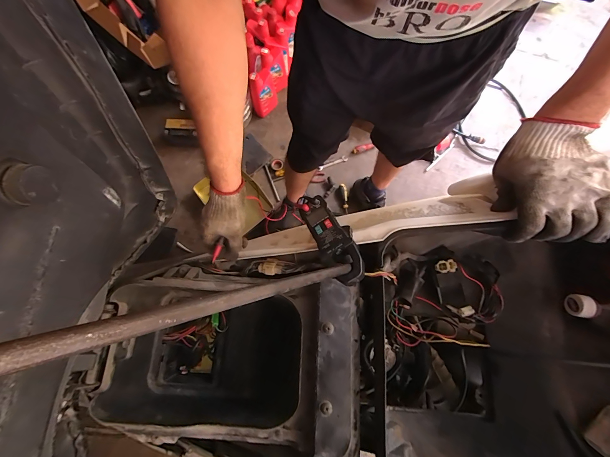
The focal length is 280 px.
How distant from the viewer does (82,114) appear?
196 mm

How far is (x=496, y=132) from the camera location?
4.522 ft

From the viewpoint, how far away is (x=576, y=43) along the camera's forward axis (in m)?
1.786

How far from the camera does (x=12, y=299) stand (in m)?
0.152

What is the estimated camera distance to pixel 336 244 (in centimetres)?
41.2

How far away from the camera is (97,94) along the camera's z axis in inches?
7.47

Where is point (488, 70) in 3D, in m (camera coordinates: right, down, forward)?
(0.320, -0.276, 0.486)

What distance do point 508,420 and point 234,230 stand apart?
1.736ft

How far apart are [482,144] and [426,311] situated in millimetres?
1173

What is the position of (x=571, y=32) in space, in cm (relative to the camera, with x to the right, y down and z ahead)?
(172.5, -127.1, 180.6)

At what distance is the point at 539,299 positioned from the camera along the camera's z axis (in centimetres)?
46.9

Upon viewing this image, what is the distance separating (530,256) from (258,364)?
0.537 metres

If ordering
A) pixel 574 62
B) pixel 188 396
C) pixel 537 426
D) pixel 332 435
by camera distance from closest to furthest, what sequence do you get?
1. pixel 332 435
2. pixel 537 426
3. pixel 188 396
4. pixel 574 62

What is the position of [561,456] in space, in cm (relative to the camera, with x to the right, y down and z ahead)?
(37.6, 33.5, 41.3)

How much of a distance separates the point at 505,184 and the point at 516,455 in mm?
421

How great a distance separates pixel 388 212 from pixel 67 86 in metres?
0.413

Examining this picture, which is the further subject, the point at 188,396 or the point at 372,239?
the point at 188,396

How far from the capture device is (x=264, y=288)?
0.754 feet

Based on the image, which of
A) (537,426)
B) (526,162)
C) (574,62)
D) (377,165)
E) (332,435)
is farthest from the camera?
(574,62)

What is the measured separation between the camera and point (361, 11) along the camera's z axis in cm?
32.2

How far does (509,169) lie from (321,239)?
25.8cm

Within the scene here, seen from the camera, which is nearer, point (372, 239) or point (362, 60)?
point (372, 239)
